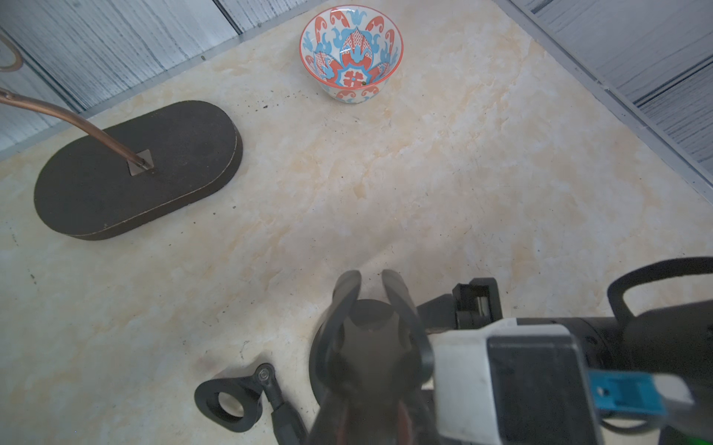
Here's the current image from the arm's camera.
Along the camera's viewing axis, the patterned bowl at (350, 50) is 32.8 cm out.
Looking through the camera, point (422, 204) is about 29.6 cm away.
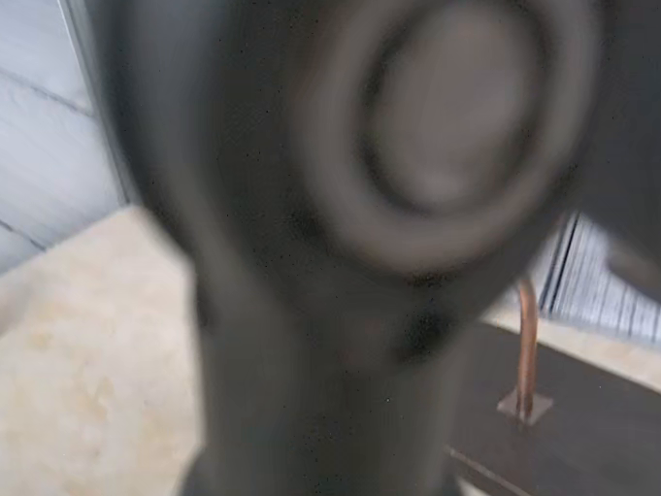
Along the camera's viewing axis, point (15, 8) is 69.8 cm out.
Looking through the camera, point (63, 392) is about 48.8 cm away.
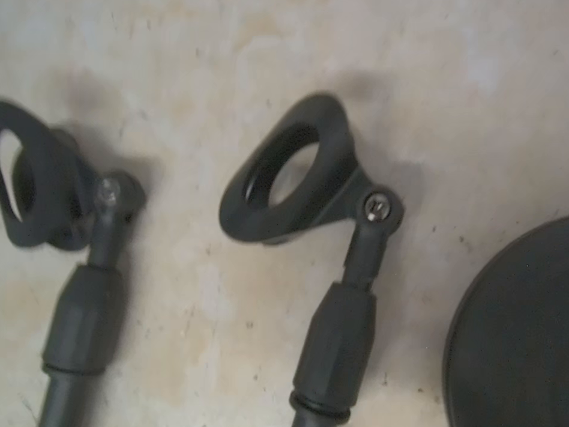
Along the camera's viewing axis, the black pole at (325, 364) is 13.6 cm out.
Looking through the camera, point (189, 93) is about 20.0 cm away.
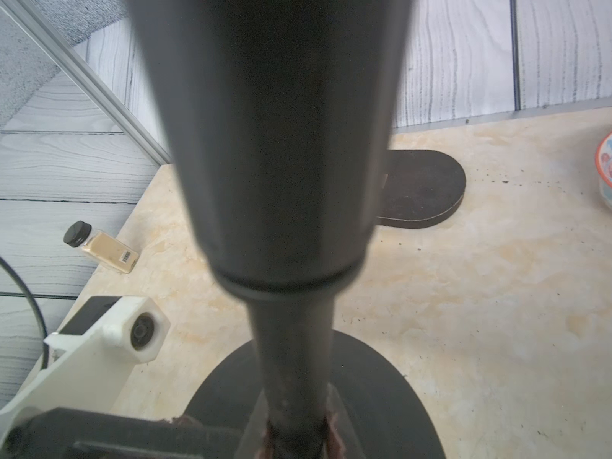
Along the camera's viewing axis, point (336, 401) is 8.0 cm out.
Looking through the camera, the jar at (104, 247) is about 43.8 cm away.
